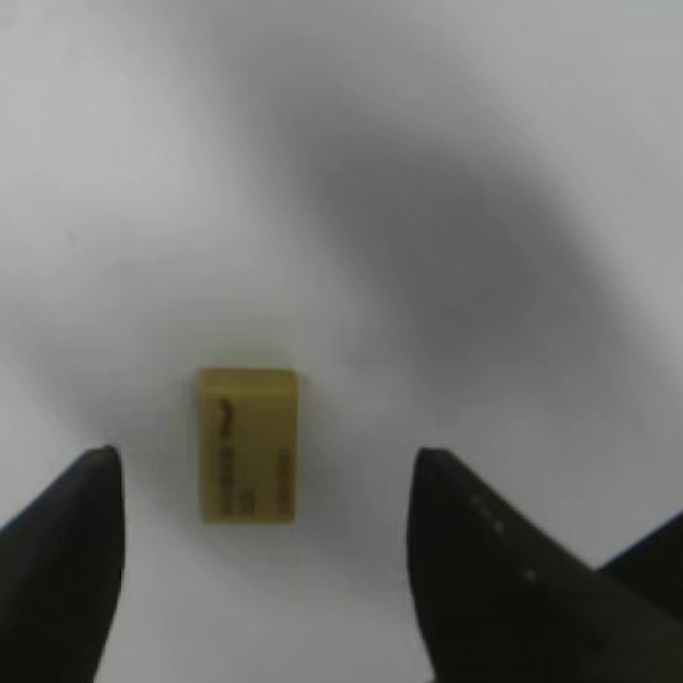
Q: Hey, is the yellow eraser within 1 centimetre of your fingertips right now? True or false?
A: false
